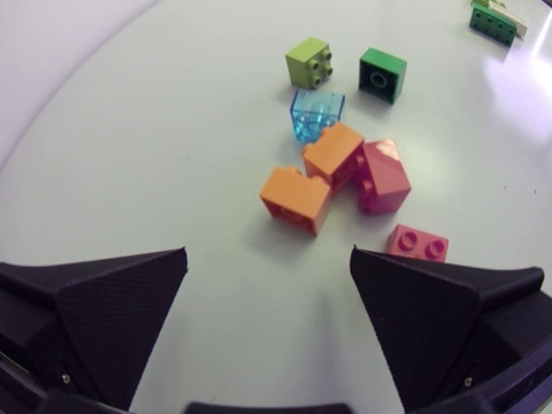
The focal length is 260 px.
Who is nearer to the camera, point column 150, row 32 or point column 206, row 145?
point column 206, row 145

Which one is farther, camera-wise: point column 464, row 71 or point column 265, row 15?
point column 265, row 15

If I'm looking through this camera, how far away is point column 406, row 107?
16.9 centimetres

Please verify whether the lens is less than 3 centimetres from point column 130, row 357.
no

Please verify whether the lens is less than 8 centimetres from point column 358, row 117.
no

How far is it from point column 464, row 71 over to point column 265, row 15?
23.4 centimetres

